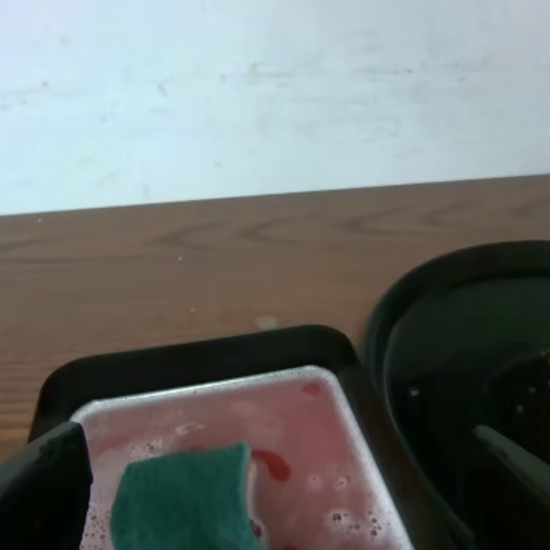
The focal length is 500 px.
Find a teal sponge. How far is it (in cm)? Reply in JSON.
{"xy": [184, 497], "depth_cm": 23.5}
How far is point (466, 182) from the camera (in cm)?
63.5
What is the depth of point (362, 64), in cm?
55.9
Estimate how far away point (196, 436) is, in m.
0.295
